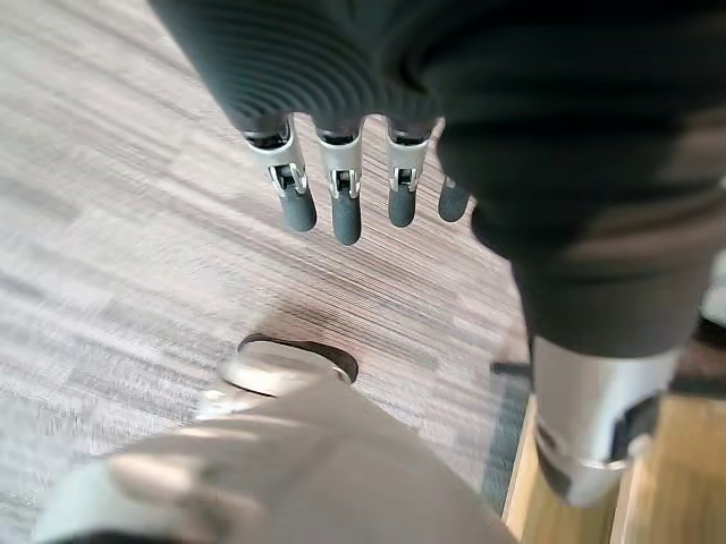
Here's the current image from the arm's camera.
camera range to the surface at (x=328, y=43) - 2.4 in.
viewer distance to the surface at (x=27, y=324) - 18.0 in.
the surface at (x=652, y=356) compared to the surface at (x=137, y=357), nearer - The surface at (x=652, y=356).
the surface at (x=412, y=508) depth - 4.7 in.
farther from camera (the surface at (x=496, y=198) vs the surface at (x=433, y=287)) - The surface at (x=433, y=287).
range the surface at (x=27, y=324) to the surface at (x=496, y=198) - 24.9 in.
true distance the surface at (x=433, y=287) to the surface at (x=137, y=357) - 18.9 in.
